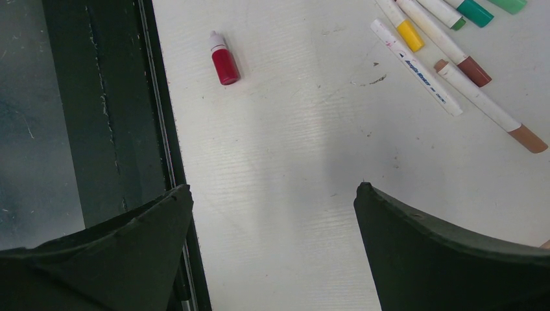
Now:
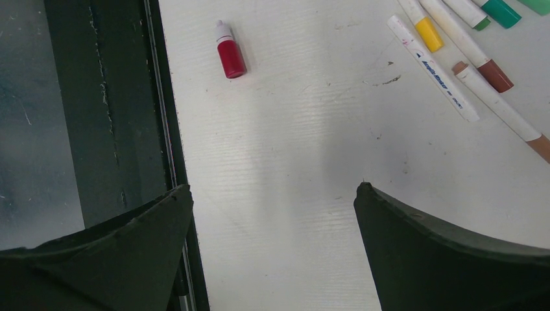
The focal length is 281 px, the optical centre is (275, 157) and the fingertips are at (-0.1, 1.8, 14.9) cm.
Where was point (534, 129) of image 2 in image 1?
[514, 120]
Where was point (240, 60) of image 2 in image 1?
[234, 67]
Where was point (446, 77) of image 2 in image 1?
[429, 74]
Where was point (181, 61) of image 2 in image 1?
[178, 71]
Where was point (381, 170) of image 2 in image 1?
[373, 166]
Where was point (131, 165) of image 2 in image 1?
[131, 173]
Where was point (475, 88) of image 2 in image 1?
[456, 83]
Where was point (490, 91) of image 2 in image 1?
[471, 85]
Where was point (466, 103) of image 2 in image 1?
[449, 98]
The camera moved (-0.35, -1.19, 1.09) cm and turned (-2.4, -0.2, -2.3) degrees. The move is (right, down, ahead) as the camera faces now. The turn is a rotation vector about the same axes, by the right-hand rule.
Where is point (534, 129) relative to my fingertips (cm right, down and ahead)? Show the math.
Same point in image 1: (514, 120)
Lens distortion: small
Without the rotation = (514, 120) rotated by (2.4, 0.2, 2.3) degrees = (519, 118)
Shift in x = 519 - 534 = -15 px
Pixels from centre = 519 - 275 = 244 px
Depth = (focal length * move right - pixels from centre * move ahead) / shift = (281 * (-0.35) - 244 * 1.09) / (-15) = (-98.35 - 265.96) / (-15) = -364.31 / (-15) = 24.3 cm
Right of the camera ≈ 22.6 cm
Down from the camera ≈ -2.5 cm
Offset = (right, down, depth) - fingertips = (22.6, -2.5, 24.3) - (-0.1, 1.8, 14.9) = (22.7, -4.3, 9.4) cm
Between the fingers? no
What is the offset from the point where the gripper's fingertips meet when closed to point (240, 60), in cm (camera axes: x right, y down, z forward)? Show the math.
Same point in image 1: (234, 67)
Lens distortion: small
Without the rotation = (234, 67) rotated by (2.4, 0.2, 2.3) degrees = (238, 52)
Shift in y = 52 - 60 = -8 px, too small to triangulate
Depth by eye ≈ 28.4 cm
Right of the camera = (x - centre x) * depth / focal length = (240 - 275) * 28.4 / 281 = -3.5 cm
Down from the camera = (y - centre y) * depth / focal length = (60 - 157) * 28.4 / 281 = -9.8 cm
Offset = (right, down, depth) - fingertips = (-3.5, -9.8, 28.4) - (-0.1, 1.8, 14.9) = (-3.4, -11.6, 13.5) cm
Between the fingers? no
